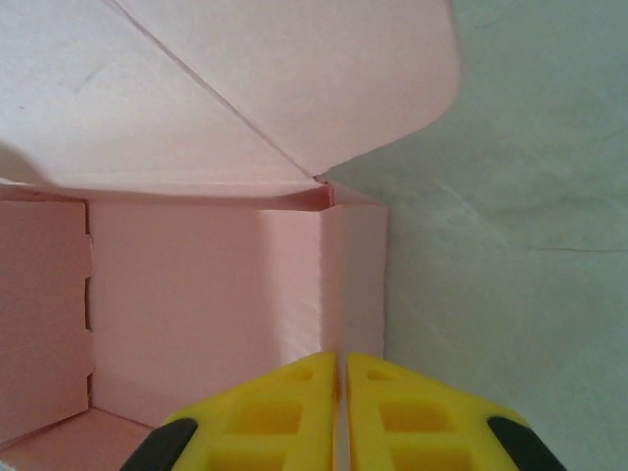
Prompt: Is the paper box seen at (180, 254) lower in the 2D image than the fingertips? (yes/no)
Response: no

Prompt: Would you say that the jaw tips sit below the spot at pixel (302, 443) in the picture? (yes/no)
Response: no

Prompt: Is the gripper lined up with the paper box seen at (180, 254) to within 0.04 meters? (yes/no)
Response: no

